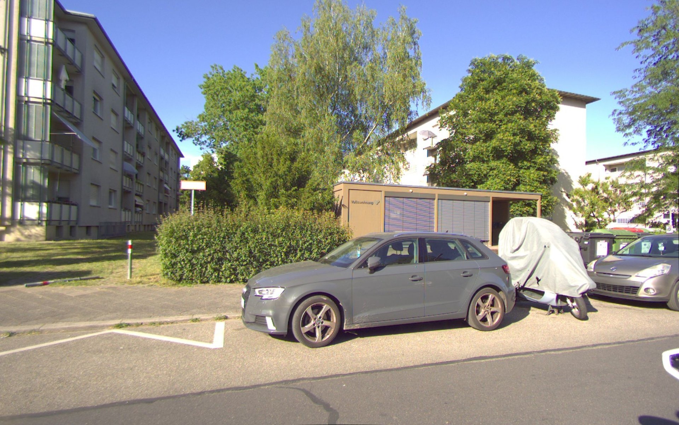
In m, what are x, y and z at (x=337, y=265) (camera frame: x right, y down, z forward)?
(-0.06, 0.63, 4.59)

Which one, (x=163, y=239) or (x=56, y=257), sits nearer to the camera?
(x=163, y=239)

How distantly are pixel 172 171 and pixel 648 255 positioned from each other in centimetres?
5497

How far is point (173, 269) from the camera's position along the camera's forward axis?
8.18m

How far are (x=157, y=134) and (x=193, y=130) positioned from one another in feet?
19.3

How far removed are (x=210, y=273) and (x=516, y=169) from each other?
21.7 meters

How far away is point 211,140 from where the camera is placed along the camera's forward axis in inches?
1352

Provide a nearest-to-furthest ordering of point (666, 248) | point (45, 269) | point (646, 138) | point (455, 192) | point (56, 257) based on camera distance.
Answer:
point (666, 248)
point (45, 269)
point (56, 257)
point (455, 192)
point (646, 138)

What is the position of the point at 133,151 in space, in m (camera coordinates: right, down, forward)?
(-18.12, -5.30, 30.32)

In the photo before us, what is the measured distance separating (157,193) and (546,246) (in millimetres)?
44058

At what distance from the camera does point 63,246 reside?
1282 centimetres

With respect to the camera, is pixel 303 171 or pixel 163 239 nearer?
pixel 163 239

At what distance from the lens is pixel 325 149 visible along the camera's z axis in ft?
63.4

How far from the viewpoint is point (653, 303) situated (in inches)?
280

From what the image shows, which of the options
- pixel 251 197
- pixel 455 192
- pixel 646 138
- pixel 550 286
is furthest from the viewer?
pixel 646 138

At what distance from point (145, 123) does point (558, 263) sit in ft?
125

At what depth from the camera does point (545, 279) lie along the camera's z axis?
6.21 meters

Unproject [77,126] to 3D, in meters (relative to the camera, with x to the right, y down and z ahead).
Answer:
(-14.54, -4.66, 19.16)

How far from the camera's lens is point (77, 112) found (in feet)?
62.2

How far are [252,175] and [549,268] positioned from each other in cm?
1157

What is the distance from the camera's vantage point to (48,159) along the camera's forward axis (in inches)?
628

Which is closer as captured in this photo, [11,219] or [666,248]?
[666,248]

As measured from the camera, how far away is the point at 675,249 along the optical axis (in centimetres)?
721
